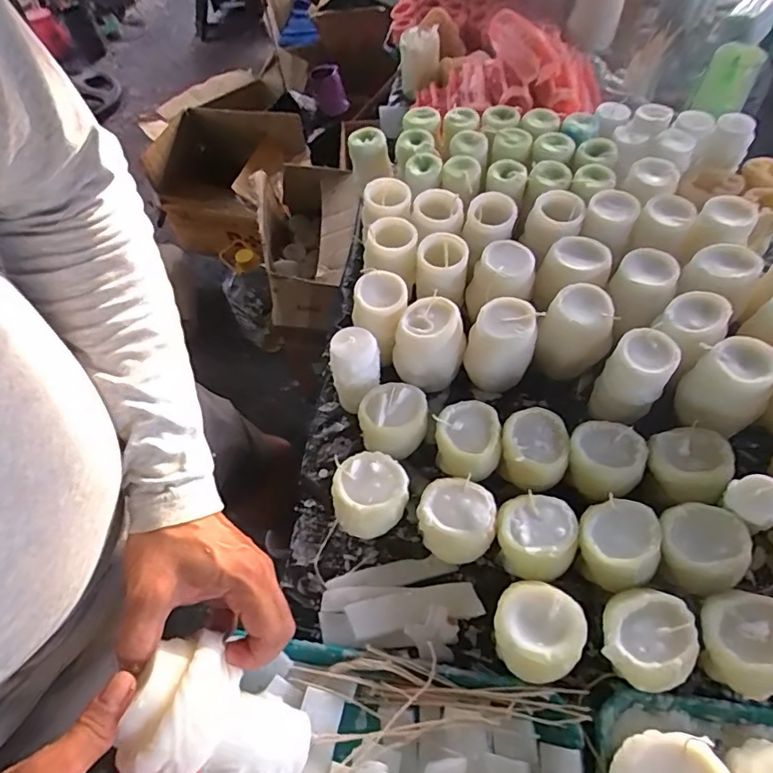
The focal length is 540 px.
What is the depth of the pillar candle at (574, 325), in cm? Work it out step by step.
Edge pixels: (572, 284), (572, 378)
True size ≈ 10.7 cm
Size in the image = 378 - 284 = 94 px
Distance = focal length × true size / size in the image = 540 × 10.7 / 94 = 61.5 cm
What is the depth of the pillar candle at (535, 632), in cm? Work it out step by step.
Edge pixels: (539, 581), (539, 684)
True size ≈ 8.9 cm
Size in the image = 684 - 581 = 103 px
Distance = focal length × true size / size in the image = 540 × 8.9 / 103 = 46.7 cm
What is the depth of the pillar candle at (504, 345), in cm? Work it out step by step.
Edge pixels: (499, 297), (499, 393)
True size ≈ 10.7 cm
Size in the image = 393 - 297 = 96 px
Distance = focal length × true size / size in the image = 540 × 10.7 / 96 = 60.2 cm
